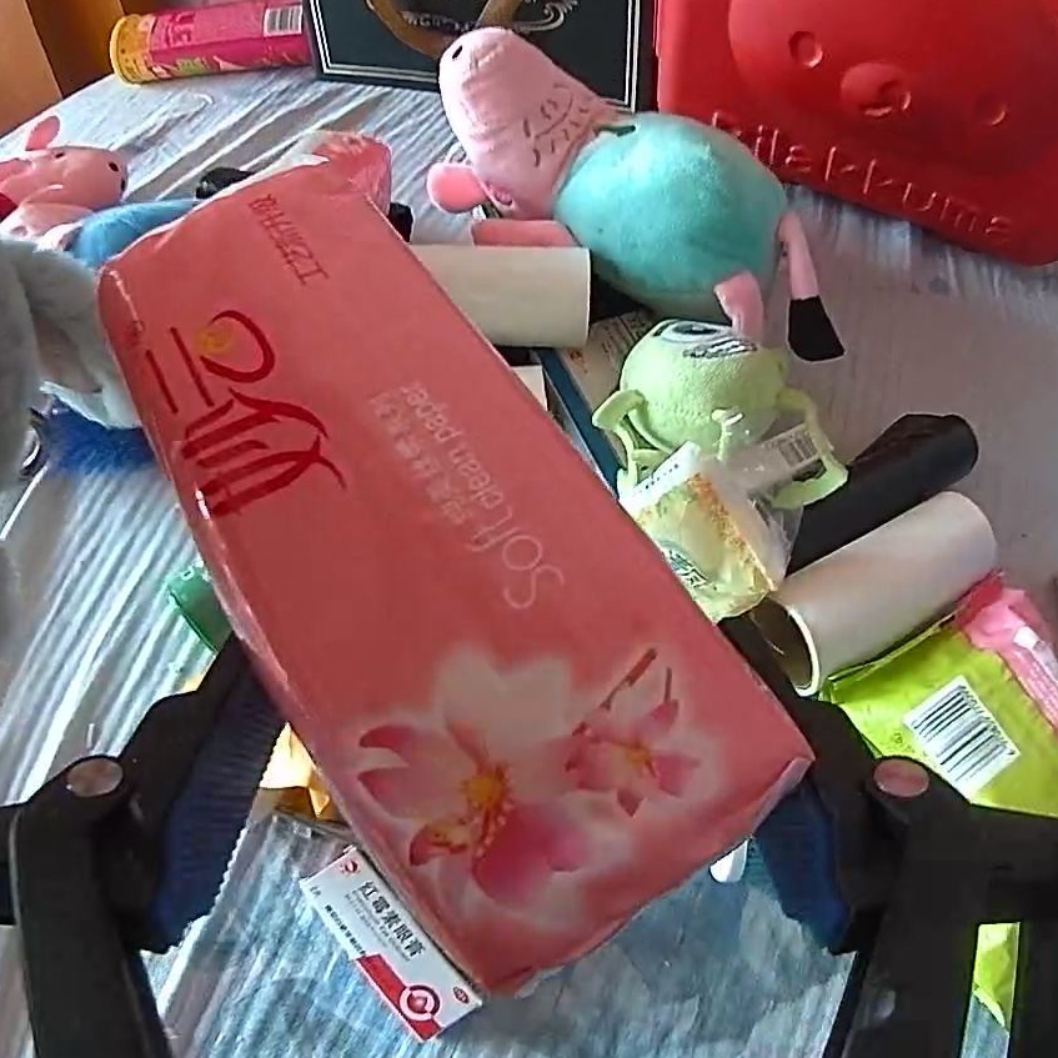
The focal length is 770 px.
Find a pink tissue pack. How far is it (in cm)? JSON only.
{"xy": [419, 532], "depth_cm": 8.9}
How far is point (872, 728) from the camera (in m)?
0.239
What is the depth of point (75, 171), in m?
0.419
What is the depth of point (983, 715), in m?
0.217
